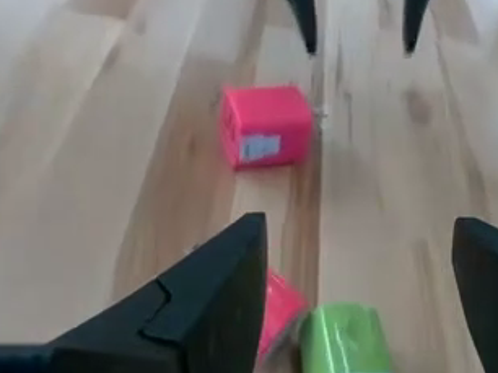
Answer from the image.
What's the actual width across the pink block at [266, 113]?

It's about 5.2 centimetres across.

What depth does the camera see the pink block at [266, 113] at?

It's about 27.4 centimetres away.

